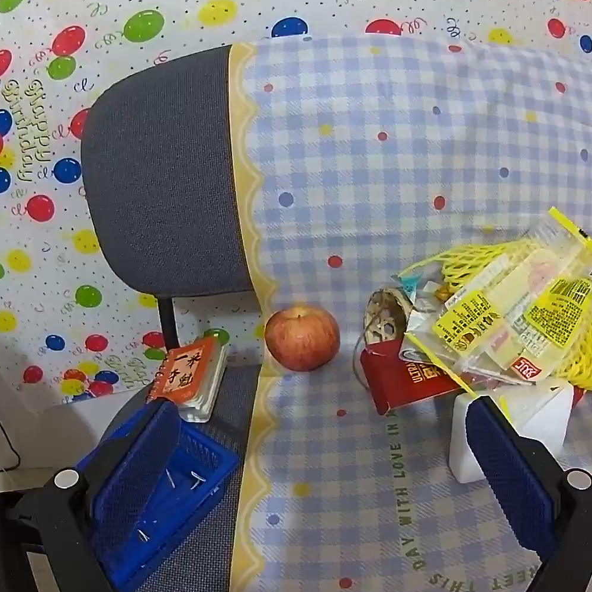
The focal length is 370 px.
Input: What's the minimum gripper opening that fits around the red apple? Answer in cm. A rough figure will do.
Output: Close to 8 centimeters.
Input: How far is the red packet from me, looking through this camera? Answer in cm. A rough figure will do.
Output: Depth: 27 centimeters.
Input: In the actual world, the red packet at [407, 385] is how far from the blue checked cloth at [377, 489]? Answer in cm. A rough figure will do.
Output: 9 centimeters
Input: Find the depth of the red apple. Answer in cm. A rough figure will do.
Output: Maybe 38 centimeters.
Input: What's the depth to the orange spiral notepad? Answer in cm. A rough figure will do.
Output: Approximately 37 centimeters.
